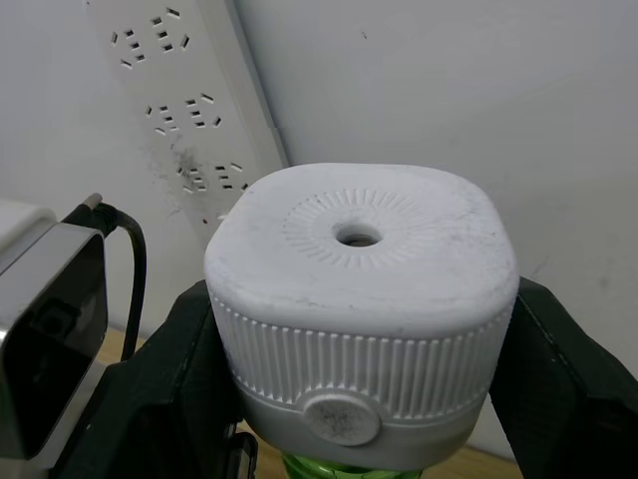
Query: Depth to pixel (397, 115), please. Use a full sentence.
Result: The camera sees pixel (397, 115) at a depth of 19.5 cm.
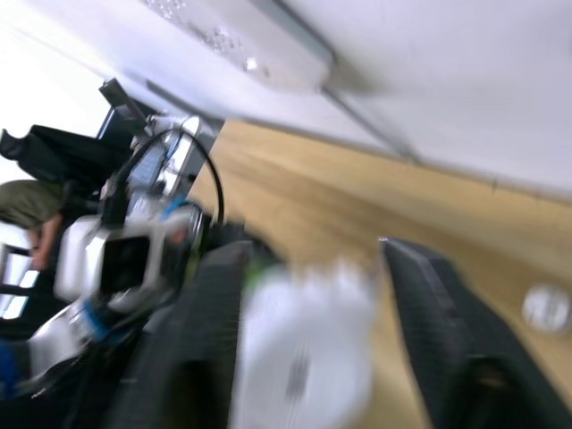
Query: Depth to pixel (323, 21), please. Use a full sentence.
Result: The camera sees pixel (323, 21) at a depth of 21.2 cm.
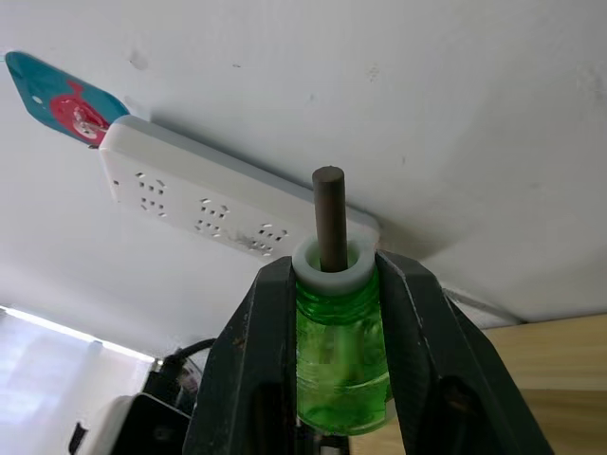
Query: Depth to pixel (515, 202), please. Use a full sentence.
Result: The camera sees pixel (515, 202) at a depth of 18.6 cm.
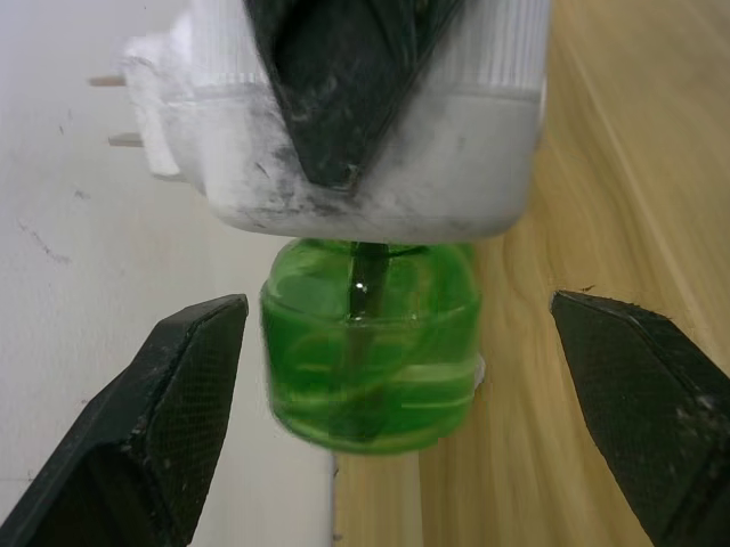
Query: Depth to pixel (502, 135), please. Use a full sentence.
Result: The camera sees pixel (502, 135) at a depth of 6.2 cm.
